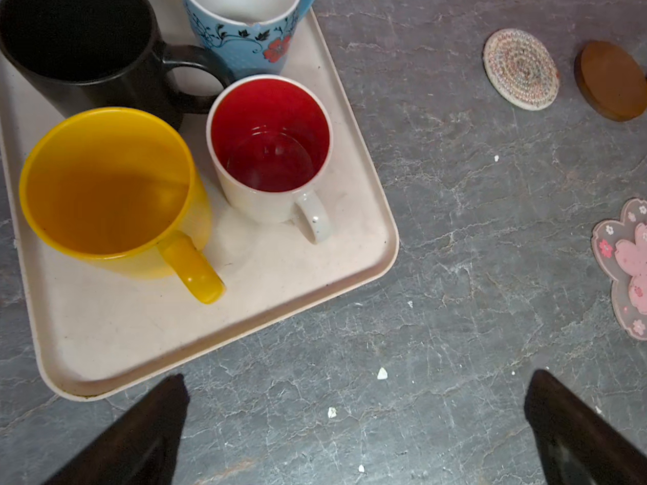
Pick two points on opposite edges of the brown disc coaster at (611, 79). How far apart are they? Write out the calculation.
Actual span ~ 10.8 cm
Edge pixels: (581, 51), (642, 112)
Span in pixels = sqrt((642 - 581)**2 + (112 - 51)**2) = 86 px
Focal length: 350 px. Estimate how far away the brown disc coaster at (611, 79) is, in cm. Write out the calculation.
Depth = focal length * actual span / span in pixels = 350 * 10.8 / 86 = 44.0 cm
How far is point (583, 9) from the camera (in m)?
0.498
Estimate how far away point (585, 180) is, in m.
0.406
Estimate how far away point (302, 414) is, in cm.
26.4
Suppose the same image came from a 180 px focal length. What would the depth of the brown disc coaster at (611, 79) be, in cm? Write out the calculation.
Depth = focal length * actual span / span in pixels = 180 * 10.8 / 86 = 22.6 cm
